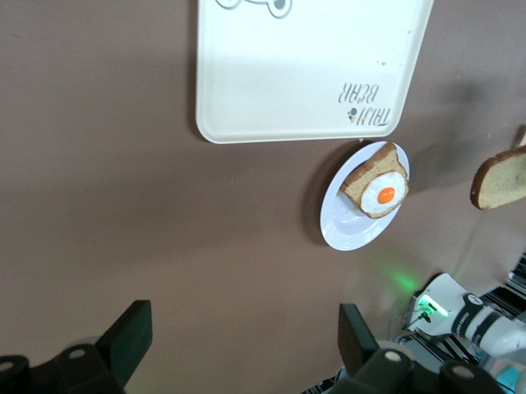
Of the white plate at (291, 69) and the fried egg, the lower depth value goes to the white plate.
To grasp the fried egg, the gripper must open about 10.2 cm.
